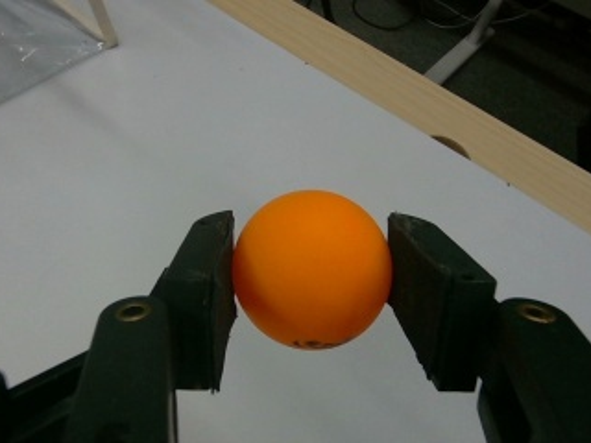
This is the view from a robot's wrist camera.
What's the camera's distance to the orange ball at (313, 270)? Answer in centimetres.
8.2 centimetres
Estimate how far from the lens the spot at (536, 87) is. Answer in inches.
55.5 inches
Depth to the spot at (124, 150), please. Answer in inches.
11.3 inches
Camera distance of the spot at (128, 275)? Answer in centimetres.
24.0 centimetres
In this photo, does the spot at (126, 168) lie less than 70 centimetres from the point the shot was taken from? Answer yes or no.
yes
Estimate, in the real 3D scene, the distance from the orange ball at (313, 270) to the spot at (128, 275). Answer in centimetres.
19.1 centimetres
